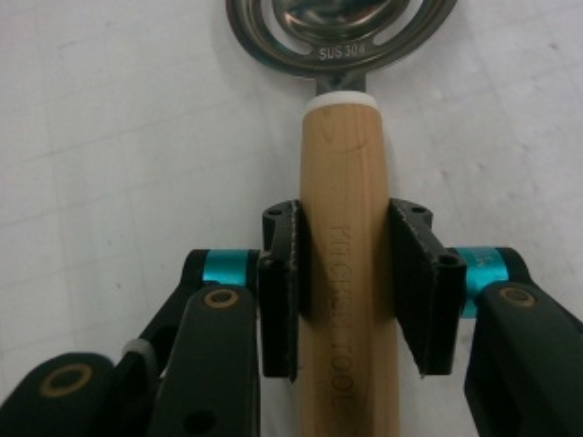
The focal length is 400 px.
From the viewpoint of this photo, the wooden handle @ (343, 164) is 8.8 cm away.
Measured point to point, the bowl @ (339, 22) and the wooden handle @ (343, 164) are 5.2 cm apart.
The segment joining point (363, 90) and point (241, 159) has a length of 4.3 cm.
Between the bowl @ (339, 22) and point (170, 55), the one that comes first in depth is the bowl @ (339, 22).
